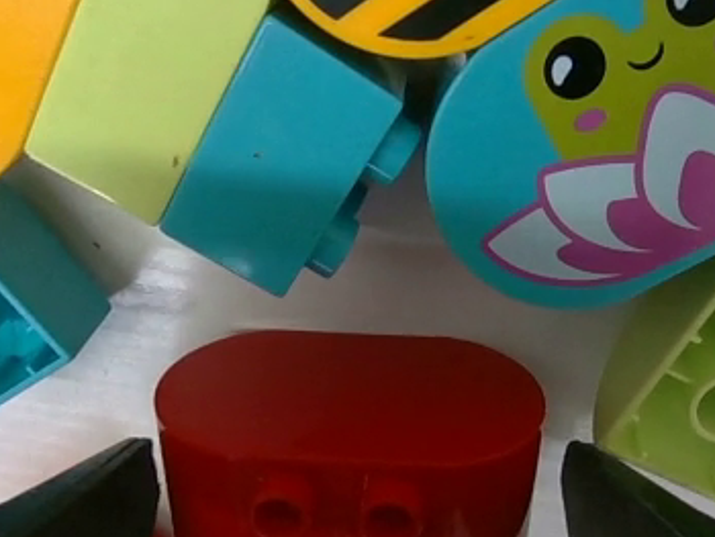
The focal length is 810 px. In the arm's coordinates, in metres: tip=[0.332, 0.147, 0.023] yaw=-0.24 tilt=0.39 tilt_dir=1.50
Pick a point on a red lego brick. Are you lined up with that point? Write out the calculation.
Red lego brick: pixel (350, 474)
Going straight down, the gripper lands at: (356, 460)
Gap right in the image ≈ 0.003 m
Gap up in the image ≈ 0.018 m
Image right, in the arm's axes = (cos(yaw), sin(yaw)) = (cos(-0.24), sin(-0.24)) = (0.971, -0.238)
Image up, in the arm's axes = (-sin(yaw), cos(yaw)) = (0.238, 0.971)
Move = gap right × image right + gap up × image up = 0.003 × (0.971, -0.238) + 0.018 × (0.238, 0.971) = (0.007, 0.017) m
Target = tip + move = (0.332, 0.147) + (0.007, 0.017) = (0.339, 0.164) m
Distance to move = √(0.007² + 0.017²) = 0.018 m
Lined up (within 0.02 m)? 0.018 < 0.02, so yes
